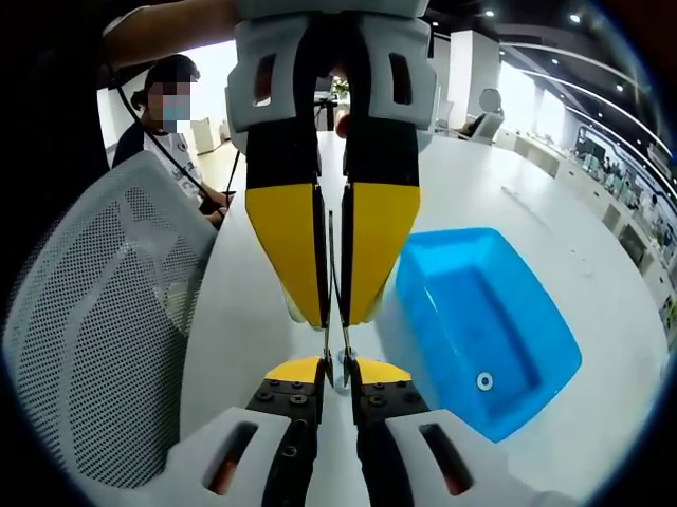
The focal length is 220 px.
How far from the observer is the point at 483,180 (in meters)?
0.427

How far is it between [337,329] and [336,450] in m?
0.098

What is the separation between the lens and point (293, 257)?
6.5 centimetres

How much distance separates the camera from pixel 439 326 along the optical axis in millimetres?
129

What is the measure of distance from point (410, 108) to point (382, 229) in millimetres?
42

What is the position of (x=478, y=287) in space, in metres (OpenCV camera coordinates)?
(0.143, 0.031, 0.201)

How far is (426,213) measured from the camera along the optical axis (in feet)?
0.995

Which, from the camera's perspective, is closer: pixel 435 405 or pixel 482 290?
pixel 435 405

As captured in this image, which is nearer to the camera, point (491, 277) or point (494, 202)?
point (491, 277)

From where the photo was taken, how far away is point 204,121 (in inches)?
109.90

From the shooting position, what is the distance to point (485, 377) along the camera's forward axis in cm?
13.3

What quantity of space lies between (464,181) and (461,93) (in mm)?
3941

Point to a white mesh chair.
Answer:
(95, 316)

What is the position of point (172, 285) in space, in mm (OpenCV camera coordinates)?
(-184, 30, 194)

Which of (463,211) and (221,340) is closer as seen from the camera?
(221,340)

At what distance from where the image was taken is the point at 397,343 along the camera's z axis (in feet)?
0.543

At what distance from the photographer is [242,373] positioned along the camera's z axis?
0.473 ft

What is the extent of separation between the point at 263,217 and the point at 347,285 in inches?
1.31
